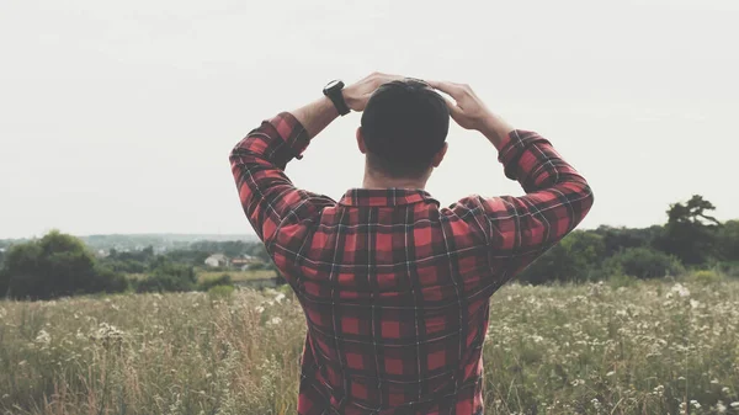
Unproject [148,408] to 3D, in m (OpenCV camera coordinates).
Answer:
(-1.50, 1.37, 3.90)

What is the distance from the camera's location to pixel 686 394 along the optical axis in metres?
3.55

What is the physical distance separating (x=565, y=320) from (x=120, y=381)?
4800 mm

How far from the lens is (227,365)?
13.4 feet

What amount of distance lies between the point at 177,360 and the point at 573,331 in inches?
146

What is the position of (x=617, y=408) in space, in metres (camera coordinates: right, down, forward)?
(1.57, 1.27, 3.64)

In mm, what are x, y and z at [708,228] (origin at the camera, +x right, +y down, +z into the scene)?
(28031, 1730, 47406)

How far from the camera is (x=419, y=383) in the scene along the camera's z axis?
5.12 feet

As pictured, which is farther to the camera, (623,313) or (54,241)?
(54,241)

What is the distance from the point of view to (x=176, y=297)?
11.8m

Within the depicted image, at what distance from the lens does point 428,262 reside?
4.77 ft

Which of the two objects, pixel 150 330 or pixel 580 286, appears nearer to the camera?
pixel 150 330

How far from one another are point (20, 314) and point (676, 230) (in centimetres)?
4777

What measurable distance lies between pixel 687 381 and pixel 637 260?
86.9ft

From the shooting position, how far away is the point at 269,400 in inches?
151

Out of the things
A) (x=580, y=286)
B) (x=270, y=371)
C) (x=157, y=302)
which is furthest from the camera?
(x=580, y=286)

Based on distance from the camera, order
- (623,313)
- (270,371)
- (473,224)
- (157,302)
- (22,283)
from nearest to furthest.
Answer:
1. (473,224)
2. (270,371)
3. (623,313)
4. (157,302)
5. (22,283)

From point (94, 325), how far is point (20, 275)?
231ft

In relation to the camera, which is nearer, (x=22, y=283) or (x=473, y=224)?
(x=473, y=224)

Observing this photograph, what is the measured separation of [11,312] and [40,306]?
1.67m

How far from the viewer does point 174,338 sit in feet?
19.1

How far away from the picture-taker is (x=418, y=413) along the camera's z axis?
61.9 inches

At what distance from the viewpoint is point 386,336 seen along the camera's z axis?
5.02ft
